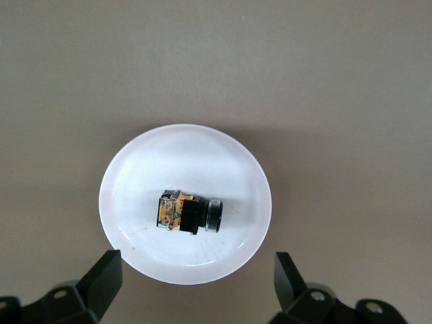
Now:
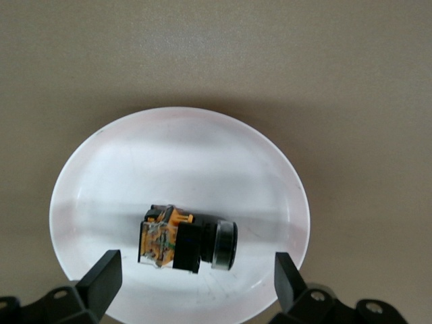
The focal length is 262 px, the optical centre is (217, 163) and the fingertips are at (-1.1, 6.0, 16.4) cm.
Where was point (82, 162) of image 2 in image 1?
[121, 160]
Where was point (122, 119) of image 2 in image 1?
[148, 132]
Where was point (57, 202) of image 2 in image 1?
[104, 187]
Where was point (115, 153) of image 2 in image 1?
[142, 155]
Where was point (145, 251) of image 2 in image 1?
[161, 218]
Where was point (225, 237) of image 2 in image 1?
[214, 209]
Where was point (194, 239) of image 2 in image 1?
[194, 210]
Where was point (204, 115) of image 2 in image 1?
[201, 129]
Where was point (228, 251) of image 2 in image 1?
[216, 219]
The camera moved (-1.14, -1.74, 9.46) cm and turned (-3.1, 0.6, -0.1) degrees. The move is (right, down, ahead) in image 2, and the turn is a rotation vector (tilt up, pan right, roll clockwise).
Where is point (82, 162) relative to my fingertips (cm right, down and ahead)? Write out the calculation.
Match in image 1: (121, 160)
Lens distortion: small
With the camera's turn undone = (121, 160) rotated by (3.1, -0.6, 0.1) degrees = (118, 146)
Shift in x = 118 - 82 = 36 px
Pixels from centre = 118 - 217 = -99 px
Depth = (focal length * move right - pixels from centre * move ahead) / shift = (262 * (-1.14) - (-99) * 9.46) / 36 = (-298.68 - (-936.54)) / 36 = 637.86 / 36 = 17.7 cm
Right of the camera = (x - centre x) * depth / focal length = (82 - 217) * 17.7 / 262 = -9.1 cm
Down from the camera = (y - centre y) * depth / focal length = (162 - 163) * 17.7 / 262 = -0.1 cm
Offset = (right, down, depth) - fingertips = (-9.1, -0.1, 17.7) - (-1.1, 6.0, 16.4) = (-8.0, -6.1, 1.3) cm
Would closing now pinch that exact spot? no
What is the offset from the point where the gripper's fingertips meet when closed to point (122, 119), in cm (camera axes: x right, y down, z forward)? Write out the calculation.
Match in image 1: (148, 132)
Lens distortion: small
With the camera's turn undone = (148, 132) rotated by (3.1, -0.6, 0.1) degrees = (145, 117)
Shift in x = 145 - 122 = 23 px
Pixels from centre = 145 - 217 = -72 px
Depth = (focal length * move right - pixels from centre * move ahead) / shift = (262 * (-1.14) - (-72) * 9.46) / 23 = (-298.68 - (-681.12)) / 23 = 382.44 / 23 = 16.6 cm
Right of the camera = (x - centre x) * depth / focal length = (122 - 217) * 16.6 / 262 = -6.0 cm
Down from the camera = (y - centre y) * depth / focal length = (119 - 163) * 16.6 / 262 = -2.8 cm
Offset = (right, down, depth) - fingertips = (-6.0, -2.8, 16.6) - (-1.1, 6.0, 16.4) = (-4.9, -8.8, 0.2) cm
Would closing now pinch that exact spot? no
